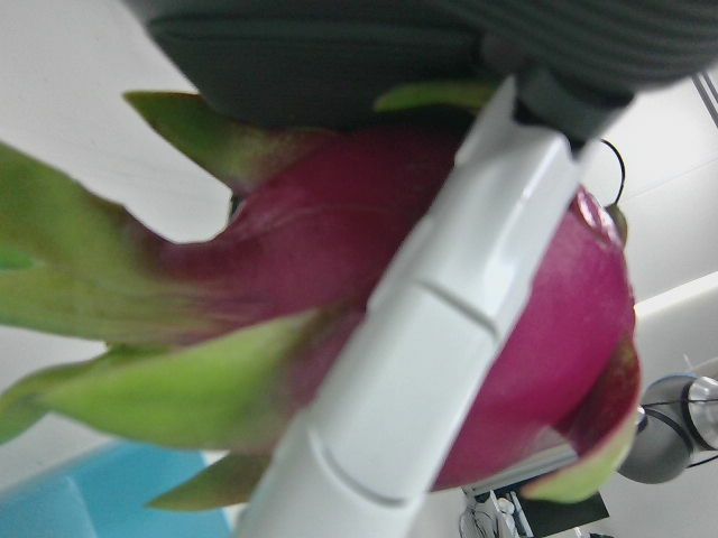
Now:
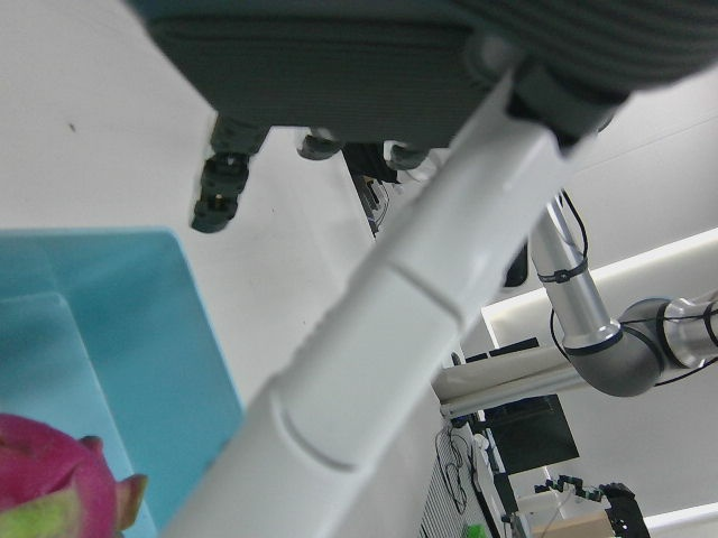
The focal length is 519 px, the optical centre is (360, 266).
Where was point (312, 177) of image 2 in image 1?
hidden
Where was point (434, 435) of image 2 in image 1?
[458, 518]
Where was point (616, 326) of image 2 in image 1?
[640, 412]
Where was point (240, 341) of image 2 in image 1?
hidden
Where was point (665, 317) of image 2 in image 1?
[690, 399]
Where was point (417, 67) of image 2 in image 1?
moved
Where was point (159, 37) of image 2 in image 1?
on the gripper
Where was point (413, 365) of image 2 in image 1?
moved
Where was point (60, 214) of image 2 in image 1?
hidden
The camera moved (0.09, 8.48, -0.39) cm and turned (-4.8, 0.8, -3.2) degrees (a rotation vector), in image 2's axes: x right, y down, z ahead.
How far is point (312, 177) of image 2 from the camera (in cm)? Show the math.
Same point in image 1: hidden, so can't triangulate
Depth ≈ 106.9 cm
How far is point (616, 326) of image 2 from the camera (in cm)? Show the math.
Same point in image 1: (640, 412)
Lens distortion: small
Corrected for the turn = (640, 412) rotated by (4.8, -0.8, 3.2) degrees = (618, 380)
Shift in y = 380 - 326 = 54 px
Pixels from centre = 380 - 266 = 114 px
Depth = (focal length × move down - pixels from centre × move ahead) / shift = (519 × 8.48 - 114 × (-0.39)) / 54 = (4401.12 - (-44.46)) / 54 = 4445.58 / 54 = 82.3 cm
